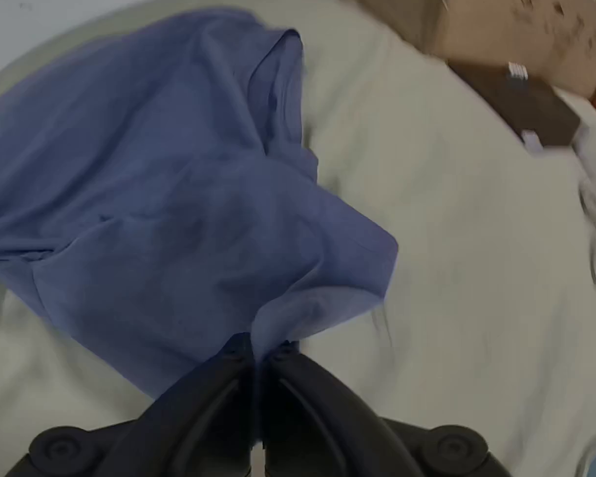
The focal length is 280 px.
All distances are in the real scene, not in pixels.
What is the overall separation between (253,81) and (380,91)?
12.0cm

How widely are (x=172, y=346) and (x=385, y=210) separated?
143mm

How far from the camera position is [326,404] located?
65 millimetres

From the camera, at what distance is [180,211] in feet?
0.498

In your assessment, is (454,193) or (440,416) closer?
(440,416)

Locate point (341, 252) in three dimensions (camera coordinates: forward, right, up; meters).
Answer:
(0.148, 0.023, -0.008)

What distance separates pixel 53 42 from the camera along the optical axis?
0.418 metres

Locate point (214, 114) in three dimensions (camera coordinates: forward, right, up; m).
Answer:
(0.172, -0.056, 0.086)

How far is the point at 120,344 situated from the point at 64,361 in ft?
0.157

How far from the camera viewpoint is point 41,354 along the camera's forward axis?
112 mm

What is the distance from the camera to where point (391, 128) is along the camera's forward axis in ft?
0.668

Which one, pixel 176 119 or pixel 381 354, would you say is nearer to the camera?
pixel 381 354

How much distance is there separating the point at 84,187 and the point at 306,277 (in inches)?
6.39

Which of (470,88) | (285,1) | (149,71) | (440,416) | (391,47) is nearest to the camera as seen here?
(440,416)

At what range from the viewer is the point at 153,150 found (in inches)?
6.39

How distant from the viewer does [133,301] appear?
0.420 feet

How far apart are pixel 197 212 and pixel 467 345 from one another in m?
0.172

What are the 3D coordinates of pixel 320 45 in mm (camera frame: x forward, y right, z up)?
(274, 34, 224)

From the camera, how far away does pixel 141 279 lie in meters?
0.134

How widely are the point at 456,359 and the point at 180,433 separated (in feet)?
0.450

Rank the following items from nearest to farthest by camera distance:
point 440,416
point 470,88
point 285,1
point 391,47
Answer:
point 440,416, point 470,88, point 391,47, point 285,1

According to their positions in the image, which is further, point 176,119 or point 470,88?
point 470,88

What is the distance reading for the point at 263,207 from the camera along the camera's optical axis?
0.500ft
